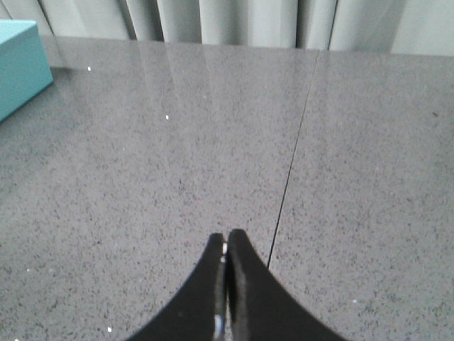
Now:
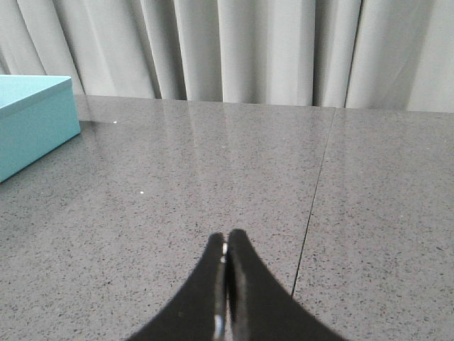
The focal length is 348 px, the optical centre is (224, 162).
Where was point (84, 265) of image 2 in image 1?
[72, 225]
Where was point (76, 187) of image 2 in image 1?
[56, 144]
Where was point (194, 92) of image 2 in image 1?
[171, 32]
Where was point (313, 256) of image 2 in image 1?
[292, 211]
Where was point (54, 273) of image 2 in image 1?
[43, 235]
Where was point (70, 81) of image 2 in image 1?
[36, 26]
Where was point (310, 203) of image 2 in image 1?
[290, 157]
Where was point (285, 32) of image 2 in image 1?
out of view
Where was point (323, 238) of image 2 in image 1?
[302, 192]
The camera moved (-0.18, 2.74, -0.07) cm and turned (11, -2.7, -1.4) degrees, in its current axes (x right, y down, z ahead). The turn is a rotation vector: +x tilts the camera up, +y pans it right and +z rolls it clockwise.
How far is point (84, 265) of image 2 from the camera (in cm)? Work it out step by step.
Same point in image 1: (72, 225)
Lens distortion: small
Corrected for the turn = (72, 225) rotated by (-11, 2.7, 1.4) degrees = (81, 292)
Parallax in y = 292 − 265 = 27 px
Pixels from centre = 292 − 162 = 130 px
Depth = (focal length × move down − pixels from centre × move ahead) / parallax = (348 × 2.74 − 130 × (-0.07)) / 27 = (953.52 − (-9.1)) / 27 = 962.62 / 27 = 35.7 cm
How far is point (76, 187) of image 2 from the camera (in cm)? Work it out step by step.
Same point in image 1: (56, 144)
Lens distortion: small
Corrected for the turn = (56, 144) rotated by (-11, 2.7, 1.4) degrees = (74, 207)
Parallax in y = 207 − 187 = 20 px
Pixels from centre = 207 − 162 = 45 px
Depth = (focal length × move down − pixels from centre × move ahead) / parallax = (348 × 2.74 − 45 × (-0.07)) / 20 = (953.52 − (-3.15)) / 20 = 956.67 / 20 = 47.8 cm
